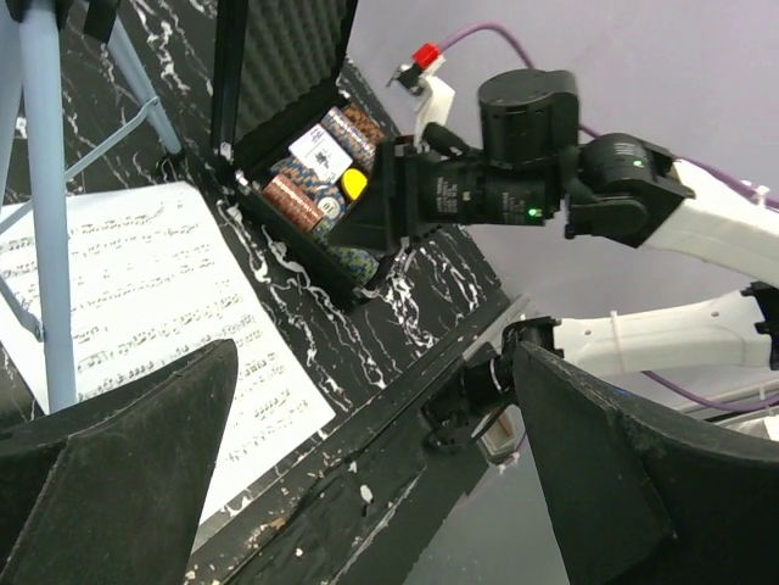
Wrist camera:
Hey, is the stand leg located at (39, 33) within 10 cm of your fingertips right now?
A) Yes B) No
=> B
